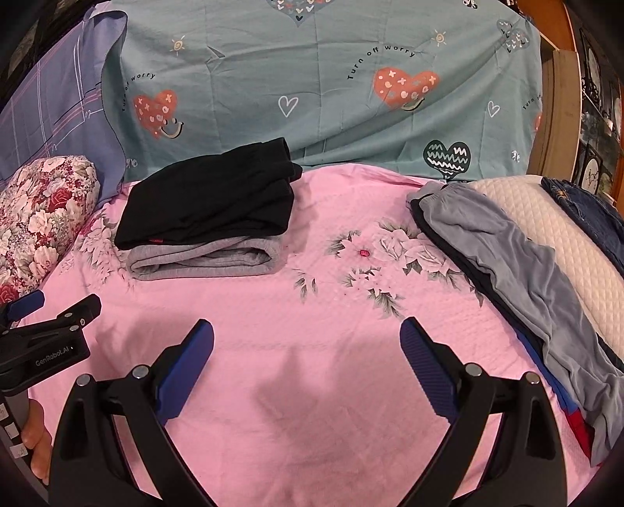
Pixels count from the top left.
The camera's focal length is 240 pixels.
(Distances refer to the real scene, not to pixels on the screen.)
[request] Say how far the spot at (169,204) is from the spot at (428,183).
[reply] 46.6 centimetres
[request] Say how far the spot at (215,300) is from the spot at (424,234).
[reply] 35.0 centimetres
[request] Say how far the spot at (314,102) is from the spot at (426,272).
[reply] 40.4 centimetres
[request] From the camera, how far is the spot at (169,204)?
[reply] 27.7 centimetres
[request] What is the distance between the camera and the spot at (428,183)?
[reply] 43.5 centimetres
